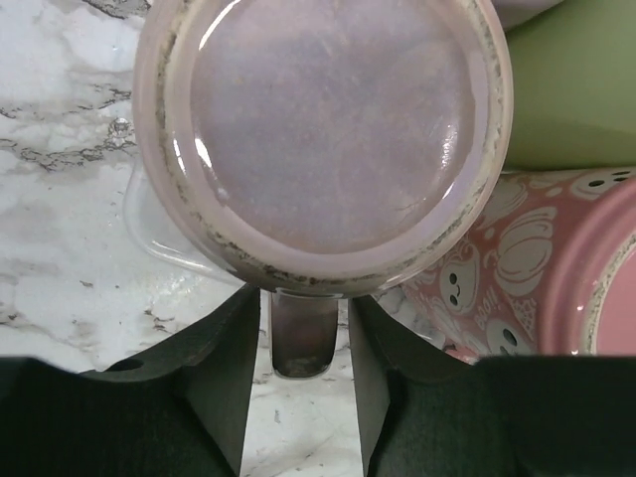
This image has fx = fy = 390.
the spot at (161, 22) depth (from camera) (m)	0.071
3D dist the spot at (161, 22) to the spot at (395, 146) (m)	0.051
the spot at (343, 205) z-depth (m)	0.084
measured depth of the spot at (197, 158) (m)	0.077
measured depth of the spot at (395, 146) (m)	0.083
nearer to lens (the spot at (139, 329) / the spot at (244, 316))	spot at (244, 316)
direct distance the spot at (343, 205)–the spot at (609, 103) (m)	0.099
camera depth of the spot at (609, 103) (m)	0.120
